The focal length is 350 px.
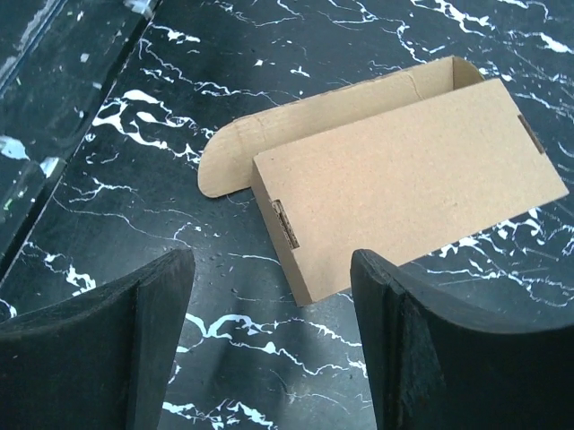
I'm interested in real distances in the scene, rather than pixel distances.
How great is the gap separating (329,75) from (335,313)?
190mm

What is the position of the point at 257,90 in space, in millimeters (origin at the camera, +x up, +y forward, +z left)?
(102, 280, 24)

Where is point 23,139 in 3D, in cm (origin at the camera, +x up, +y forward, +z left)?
(5.7, 25.3, 19.1)

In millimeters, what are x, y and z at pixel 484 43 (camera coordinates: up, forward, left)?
(160, 318, -180)

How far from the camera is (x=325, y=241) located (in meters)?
0.195

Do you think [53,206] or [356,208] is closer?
[356,208]

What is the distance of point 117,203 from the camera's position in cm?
24.4

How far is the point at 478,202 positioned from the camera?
21.3 cm

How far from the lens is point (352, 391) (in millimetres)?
225

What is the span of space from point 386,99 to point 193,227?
0.171 m

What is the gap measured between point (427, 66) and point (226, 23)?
0.168 m

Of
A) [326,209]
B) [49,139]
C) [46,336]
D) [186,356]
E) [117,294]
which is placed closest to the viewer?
[46,336]

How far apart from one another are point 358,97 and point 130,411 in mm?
235

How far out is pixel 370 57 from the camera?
300 mm

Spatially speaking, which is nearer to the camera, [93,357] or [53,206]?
[93,357]

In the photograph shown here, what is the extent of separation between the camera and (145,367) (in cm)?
10.4

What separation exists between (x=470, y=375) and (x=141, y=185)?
23.8cm

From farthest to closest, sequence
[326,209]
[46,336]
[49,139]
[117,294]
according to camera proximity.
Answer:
[49,139] → [326,209] → [117,294] → [46,336]

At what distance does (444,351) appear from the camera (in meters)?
0.070

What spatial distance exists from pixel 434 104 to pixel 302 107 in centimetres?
8.8

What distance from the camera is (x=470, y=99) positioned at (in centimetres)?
23.3

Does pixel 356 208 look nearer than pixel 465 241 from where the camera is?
Yes

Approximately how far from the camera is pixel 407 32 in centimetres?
31.2
